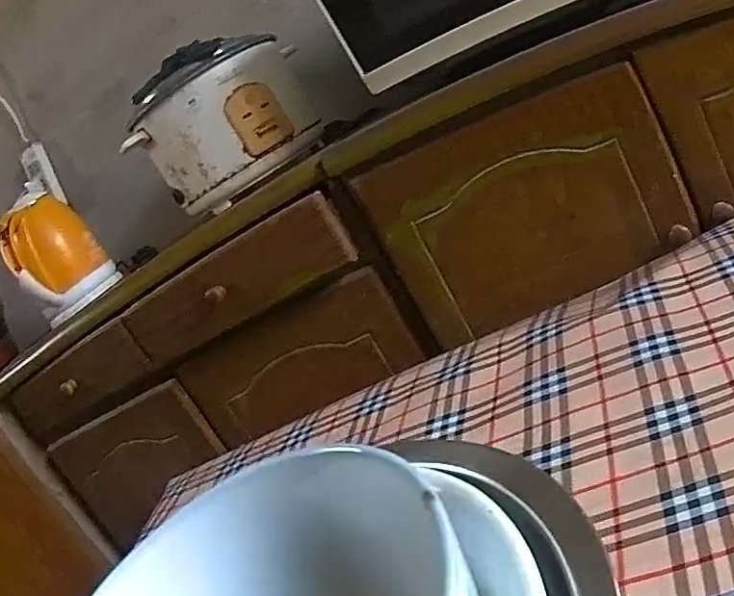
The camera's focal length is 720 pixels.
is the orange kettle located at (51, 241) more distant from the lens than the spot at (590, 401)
Yes.
